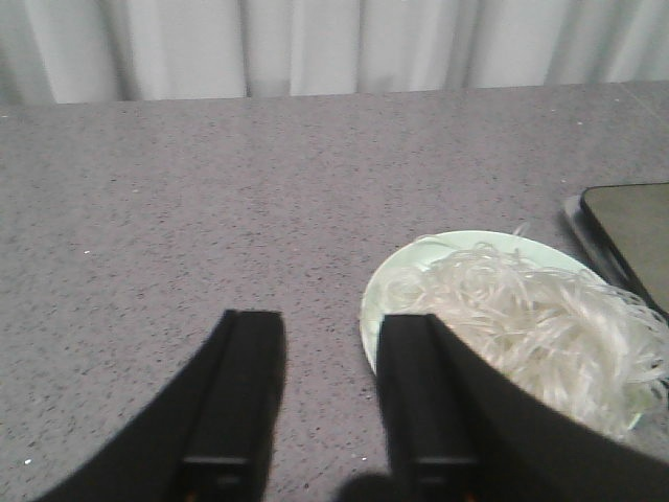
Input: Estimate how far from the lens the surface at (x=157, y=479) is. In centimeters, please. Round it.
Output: 6 cm.
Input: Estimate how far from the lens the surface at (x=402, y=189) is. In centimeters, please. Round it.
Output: 48 cm.
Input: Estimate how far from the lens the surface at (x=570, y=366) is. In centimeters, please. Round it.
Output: 27 cm.
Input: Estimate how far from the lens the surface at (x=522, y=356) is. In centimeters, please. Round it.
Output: 28 cm.
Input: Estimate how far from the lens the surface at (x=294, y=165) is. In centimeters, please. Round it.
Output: 51 cm.
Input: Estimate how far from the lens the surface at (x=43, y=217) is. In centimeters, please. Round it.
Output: 45 cm.
